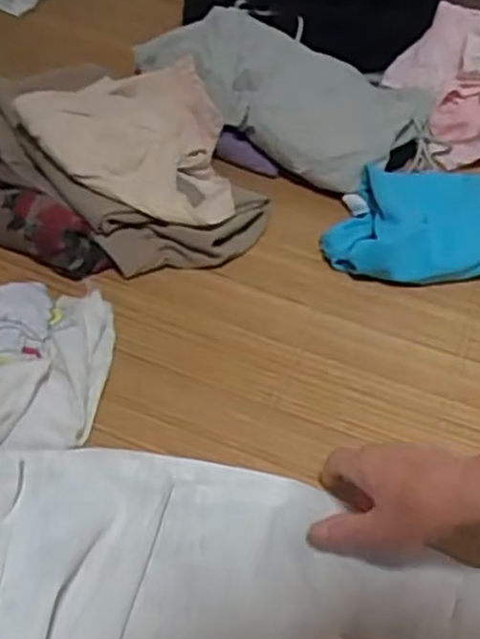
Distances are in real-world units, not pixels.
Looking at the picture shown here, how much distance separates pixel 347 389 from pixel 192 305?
176 mm

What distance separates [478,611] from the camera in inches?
19.26

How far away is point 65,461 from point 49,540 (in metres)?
0.06

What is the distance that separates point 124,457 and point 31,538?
93 millimetres

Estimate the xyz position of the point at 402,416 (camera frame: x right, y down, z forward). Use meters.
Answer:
(0.145, 0.087, 0.631)

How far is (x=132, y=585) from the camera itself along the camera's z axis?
0.48 meters

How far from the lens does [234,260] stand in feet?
2.49

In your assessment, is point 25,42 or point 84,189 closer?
point 84,189

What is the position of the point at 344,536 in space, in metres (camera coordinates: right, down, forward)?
(0.075, 0.155, 0.498)

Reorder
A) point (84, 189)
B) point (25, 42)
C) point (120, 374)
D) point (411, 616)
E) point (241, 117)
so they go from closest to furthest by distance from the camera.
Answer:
1. point (411, 616)
2. point (120, 374)
3. point (84, 189)
4. point (241, 117)
5. point (25, 42)

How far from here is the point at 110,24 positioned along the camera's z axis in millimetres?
1096

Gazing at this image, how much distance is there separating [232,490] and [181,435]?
0.07m

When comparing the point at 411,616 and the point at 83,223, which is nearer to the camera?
the point at 411,616

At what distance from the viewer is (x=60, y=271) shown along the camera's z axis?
0.71 metres

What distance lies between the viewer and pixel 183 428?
601 millimetres

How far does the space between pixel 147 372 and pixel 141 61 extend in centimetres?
43.2

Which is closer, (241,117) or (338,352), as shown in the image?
(338,352)

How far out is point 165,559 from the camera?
51.6 cm

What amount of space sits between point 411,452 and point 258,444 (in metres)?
0.15

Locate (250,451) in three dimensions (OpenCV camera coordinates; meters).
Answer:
(0.009, 0.111, 0.590)

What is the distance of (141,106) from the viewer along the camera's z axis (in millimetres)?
826

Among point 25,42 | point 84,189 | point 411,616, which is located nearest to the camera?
point 411,616

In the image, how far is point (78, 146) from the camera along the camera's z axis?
0.74 m
